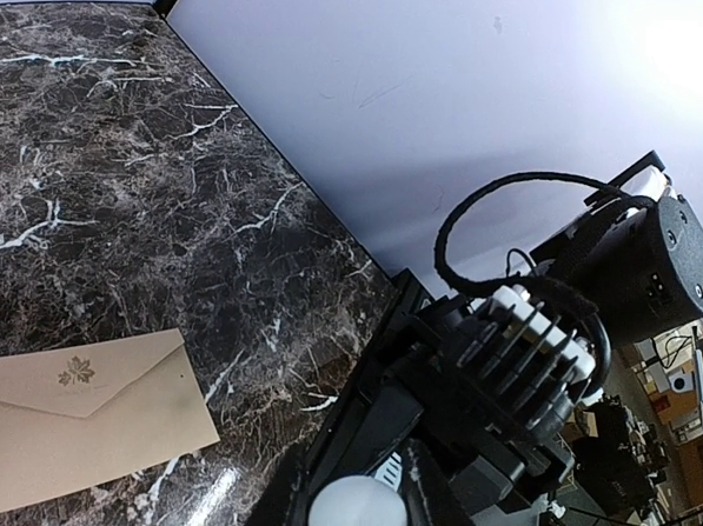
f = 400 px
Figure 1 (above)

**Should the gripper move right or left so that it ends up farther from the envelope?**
right

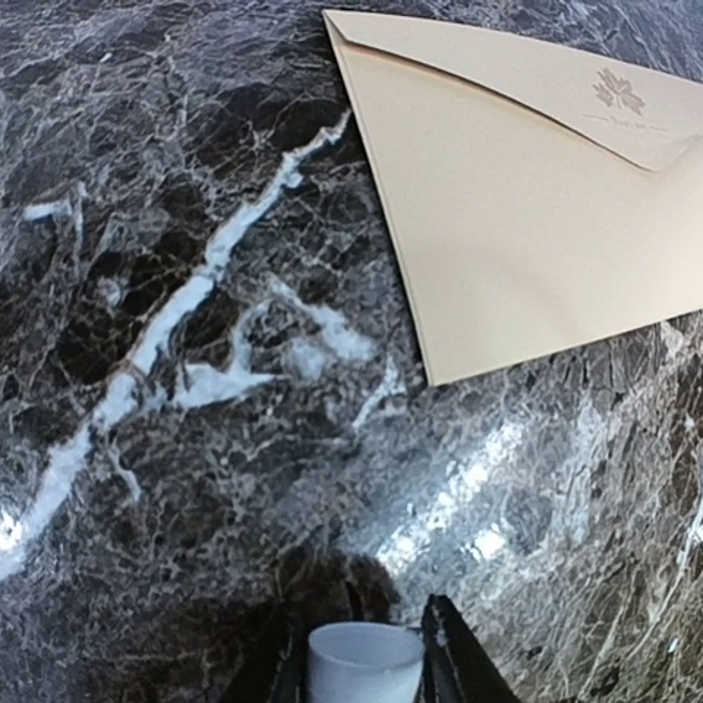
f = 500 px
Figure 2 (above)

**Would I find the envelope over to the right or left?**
right

